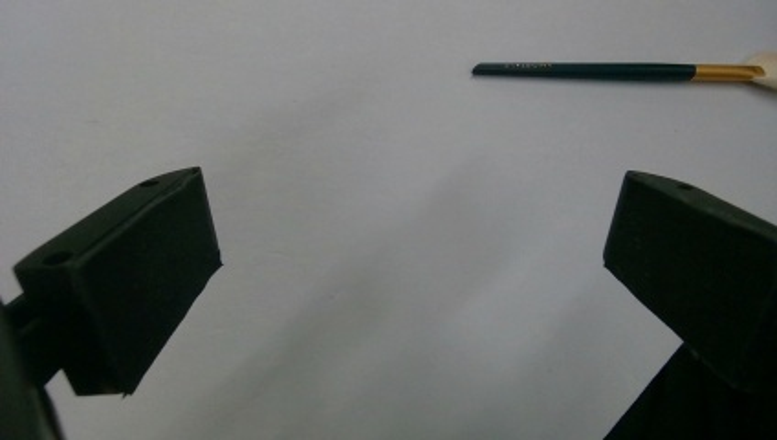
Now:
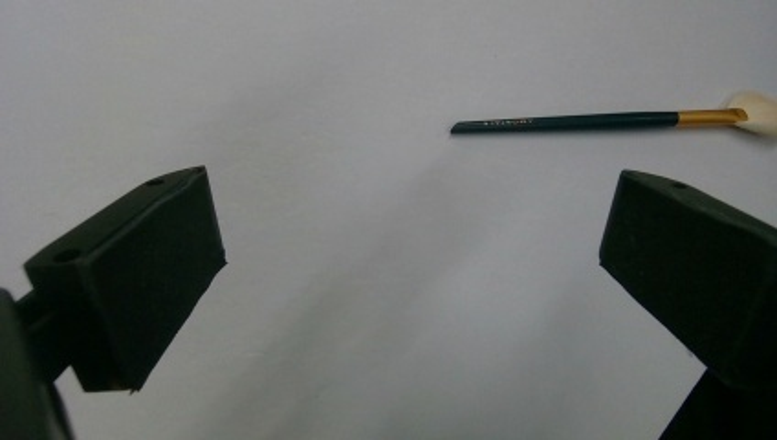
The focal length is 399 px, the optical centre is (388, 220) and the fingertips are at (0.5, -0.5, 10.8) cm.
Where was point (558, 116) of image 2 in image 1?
[578, 63]
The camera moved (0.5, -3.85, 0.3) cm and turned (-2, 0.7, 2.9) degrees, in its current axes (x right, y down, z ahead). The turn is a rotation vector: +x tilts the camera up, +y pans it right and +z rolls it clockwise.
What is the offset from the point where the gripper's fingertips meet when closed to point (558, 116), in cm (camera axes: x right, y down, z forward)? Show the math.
In image 1: (578, 63)
Lens distortion: small
Without the rotation = (578, 63) rotated by (2, -0.7, -2.9) degrees = (566, 38)
Disparity in y = 38 - 116 = -78 px
Pixels from centre = 38 - 220 = -182 px
Depth = (focal length × move down - pixels from centre × move ahead) / disparity = (399 × (-3.85) - (-182) × 0.3) / (-78) = (-1536.15 - (-54.6)) / (-78) = -1481.55 / (-78) = 19.0 cm
Right of the camera = (x - centre x) × depth / focal length = (558 - 388) × 19.0 / 399 = 8.1 cm
Down from the camera = (y - centre y) × depth / focal length = (116 - 220) × 19.0 / 399 = -5.0 cm
Offset = (right, down, depth) - fingertips = (8.1, -5.0, 19.0) - (0.5, -0.5, 10.8) = (7.6, -4.5, 8.2) cm
If I closed now, would that point be between the fingertips? no
